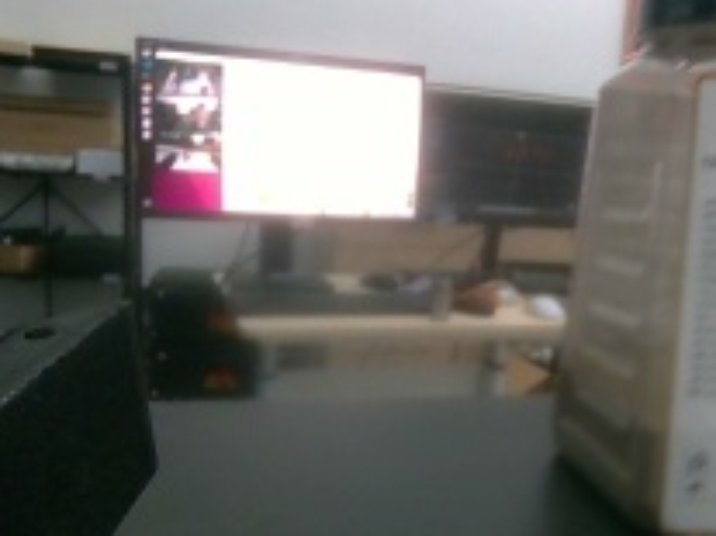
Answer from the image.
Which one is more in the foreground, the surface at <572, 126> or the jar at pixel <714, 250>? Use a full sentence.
Of the two, the surface at <572, 126> and the jar at pixel <714, 250>, the one nearest the camera is the jar at pixel <714, 250>.
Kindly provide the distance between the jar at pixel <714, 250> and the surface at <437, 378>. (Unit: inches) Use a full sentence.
Measured point to point, the jar at pixel <714, 250> and the surface at <437, 378> are 66.7 inches apart.
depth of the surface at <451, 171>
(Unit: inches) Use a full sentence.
From where the picture was taken, the surface at <451, 171> is about 69.4 inches away.
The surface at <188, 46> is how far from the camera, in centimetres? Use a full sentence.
The surface at <188, 46> lies at roughly 159.6 centimetres from the camera.
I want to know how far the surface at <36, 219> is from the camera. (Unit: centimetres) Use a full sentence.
The surface at <36, 219> sits 301.8 centimetres from the camera.
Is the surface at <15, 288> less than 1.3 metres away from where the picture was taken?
nope
